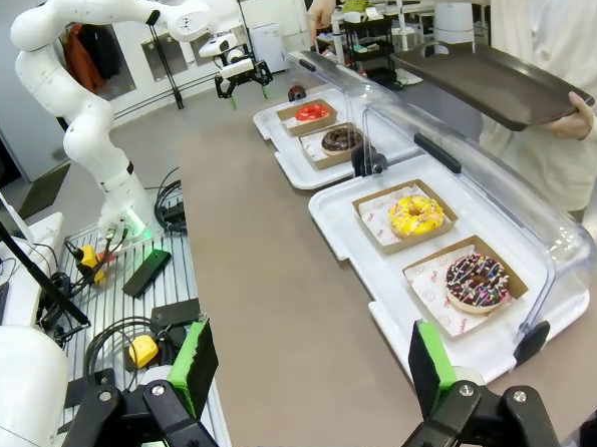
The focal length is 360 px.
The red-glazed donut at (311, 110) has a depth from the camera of 96.5 centimeters.
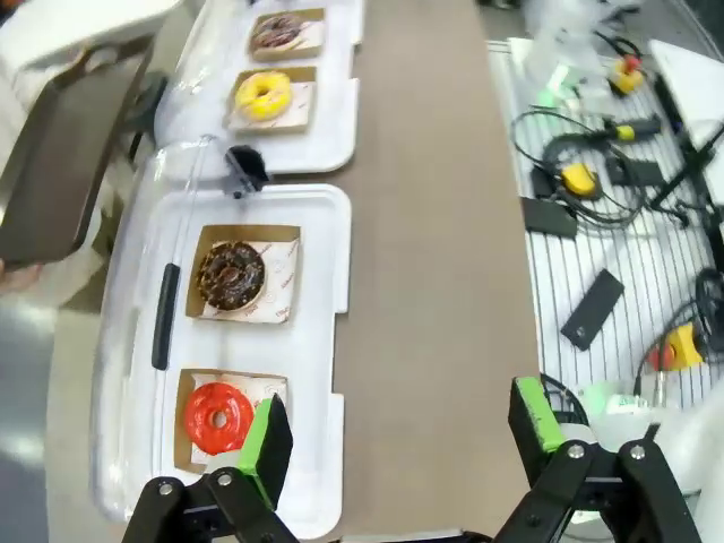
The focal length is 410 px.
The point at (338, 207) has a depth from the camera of 53.9 centimeters.
